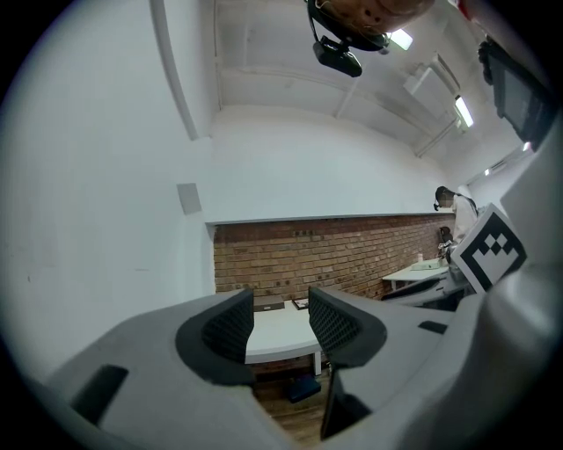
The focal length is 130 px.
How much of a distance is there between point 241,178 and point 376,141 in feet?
7.311

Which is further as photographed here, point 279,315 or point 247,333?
point 279,315

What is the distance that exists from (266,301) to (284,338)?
439 millimetres

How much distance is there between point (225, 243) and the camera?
1.062 m

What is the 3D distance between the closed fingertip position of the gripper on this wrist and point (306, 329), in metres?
0.609

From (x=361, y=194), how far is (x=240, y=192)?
1.193m

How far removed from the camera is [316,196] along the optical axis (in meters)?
1.152

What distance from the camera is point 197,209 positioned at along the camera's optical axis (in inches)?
34.75

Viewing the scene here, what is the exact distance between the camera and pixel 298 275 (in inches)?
42.33

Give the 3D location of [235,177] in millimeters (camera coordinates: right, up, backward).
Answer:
(-398, 396, -1070)

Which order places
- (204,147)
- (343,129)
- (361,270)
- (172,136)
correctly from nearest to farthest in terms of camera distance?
(172,136) → (204,147) → (361,270) → (343,129)

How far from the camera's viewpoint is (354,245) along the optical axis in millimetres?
1244

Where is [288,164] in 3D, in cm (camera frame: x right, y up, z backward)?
(7.0, 56.8, -120.3)

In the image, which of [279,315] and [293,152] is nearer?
[279,315]

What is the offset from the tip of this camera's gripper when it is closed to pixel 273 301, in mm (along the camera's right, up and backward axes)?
(-67, -490, -734)

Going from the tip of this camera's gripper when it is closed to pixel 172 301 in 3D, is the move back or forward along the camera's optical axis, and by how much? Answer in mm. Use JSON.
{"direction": "forward", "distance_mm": 482}

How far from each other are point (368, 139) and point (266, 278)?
2398mm

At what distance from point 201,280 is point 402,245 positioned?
7.182 feet

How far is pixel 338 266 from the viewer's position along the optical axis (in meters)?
1.150

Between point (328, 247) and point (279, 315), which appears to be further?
point (328, 247)

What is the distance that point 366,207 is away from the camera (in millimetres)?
1225

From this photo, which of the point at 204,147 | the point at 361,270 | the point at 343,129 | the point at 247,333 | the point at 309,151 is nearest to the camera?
the point at 247,333

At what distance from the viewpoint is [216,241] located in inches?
41.48

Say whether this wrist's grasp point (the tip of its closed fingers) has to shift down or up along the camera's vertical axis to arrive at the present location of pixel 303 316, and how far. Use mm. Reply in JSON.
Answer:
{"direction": "down", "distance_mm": 475}

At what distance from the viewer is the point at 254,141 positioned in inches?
48.55

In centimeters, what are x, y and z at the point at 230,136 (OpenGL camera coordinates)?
(-53.8, 92.9, -120.8)

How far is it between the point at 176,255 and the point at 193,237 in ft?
0.552
